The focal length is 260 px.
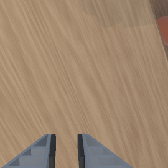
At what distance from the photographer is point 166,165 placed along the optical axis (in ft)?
1.074

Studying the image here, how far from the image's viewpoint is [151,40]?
0.274 meters

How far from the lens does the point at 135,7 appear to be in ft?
0.860

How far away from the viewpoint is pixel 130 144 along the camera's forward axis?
316 millimetres

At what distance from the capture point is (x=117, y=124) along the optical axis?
306mm

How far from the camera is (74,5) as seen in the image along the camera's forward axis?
25.8 cm

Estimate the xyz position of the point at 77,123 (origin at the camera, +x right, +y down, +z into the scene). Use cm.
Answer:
(-0.8, 4.7, 30.3)

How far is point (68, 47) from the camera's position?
10.72 inches

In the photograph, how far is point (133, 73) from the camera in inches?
11.24

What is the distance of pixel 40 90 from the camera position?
0.287 meters
